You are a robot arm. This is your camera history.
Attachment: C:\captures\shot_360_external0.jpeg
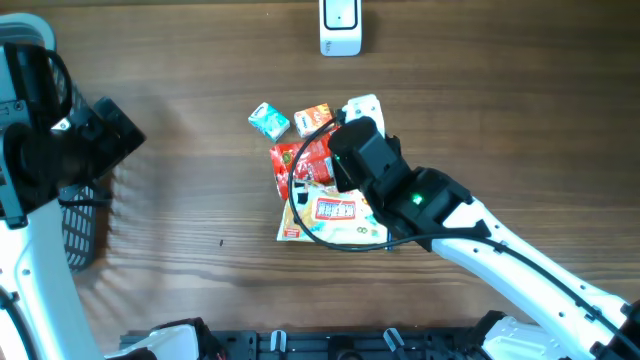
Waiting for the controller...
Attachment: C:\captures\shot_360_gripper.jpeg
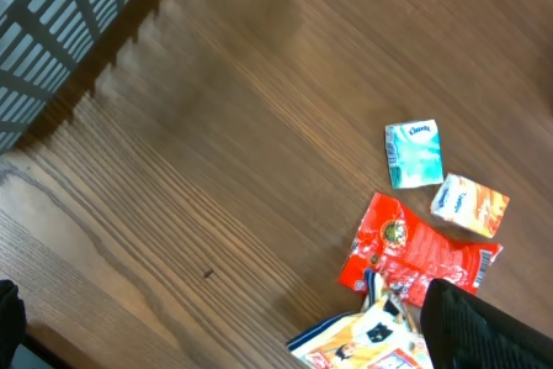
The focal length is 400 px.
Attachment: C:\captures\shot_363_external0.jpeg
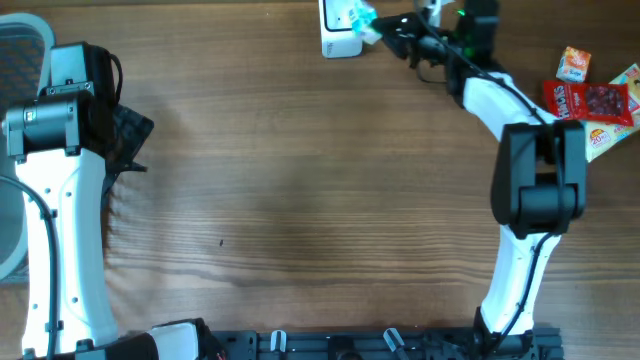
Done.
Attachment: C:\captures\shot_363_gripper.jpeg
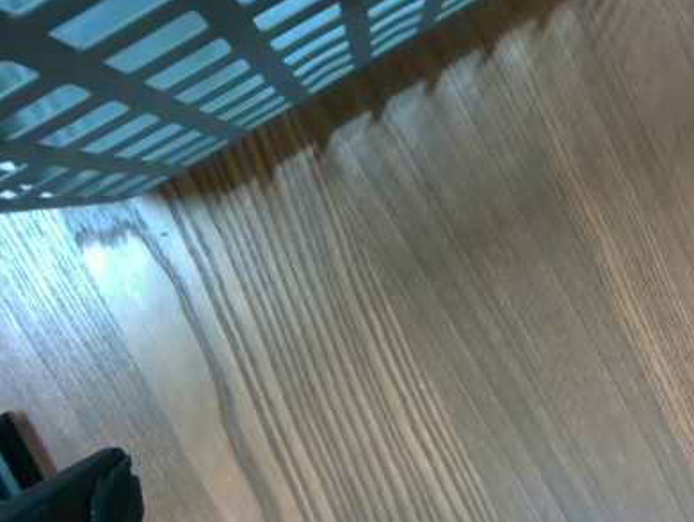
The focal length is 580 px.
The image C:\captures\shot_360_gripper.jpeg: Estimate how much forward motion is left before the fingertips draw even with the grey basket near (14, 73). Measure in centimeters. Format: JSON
{"result_cm": 17.9}
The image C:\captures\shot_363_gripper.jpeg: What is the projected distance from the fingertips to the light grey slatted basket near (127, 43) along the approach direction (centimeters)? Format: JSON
{"result_cm": 8.0}
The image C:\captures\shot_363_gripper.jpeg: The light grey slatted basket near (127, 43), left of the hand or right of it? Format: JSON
{"result": "left"}
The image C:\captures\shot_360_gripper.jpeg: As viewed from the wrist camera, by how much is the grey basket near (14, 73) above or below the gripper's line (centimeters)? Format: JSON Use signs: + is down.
{"down_cm": -1.1}
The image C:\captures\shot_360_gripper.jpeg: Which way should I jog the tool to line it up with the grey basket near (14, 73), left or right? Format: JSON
{"result": "left"}
